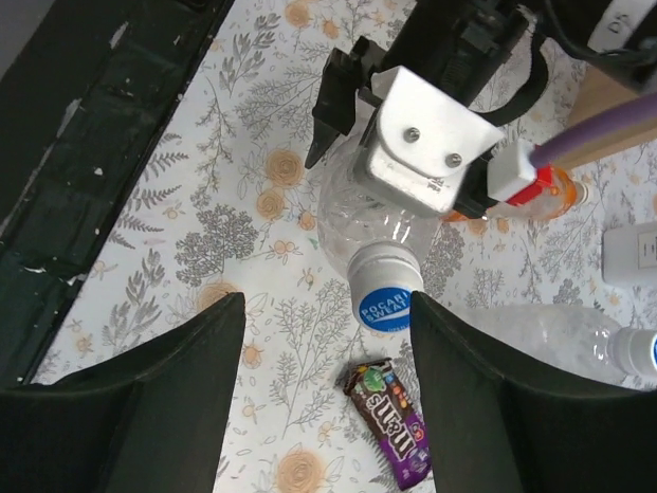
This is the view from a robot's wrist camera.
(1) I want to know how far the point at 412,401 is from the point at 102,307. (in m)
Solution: The distance is about 0.298 m.
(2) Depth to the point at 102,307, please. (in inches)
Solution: 13.4 in, roughly.
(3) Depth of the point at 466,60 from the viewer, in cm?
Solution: It's 20.4 cm away.
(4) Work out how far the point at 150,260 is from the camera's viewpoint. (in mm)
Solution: Maybe 358 mm.
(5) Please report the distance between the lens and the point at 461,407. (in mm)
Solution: That's 91 mm.
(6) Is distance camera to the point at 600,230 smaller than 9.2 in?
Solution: No.
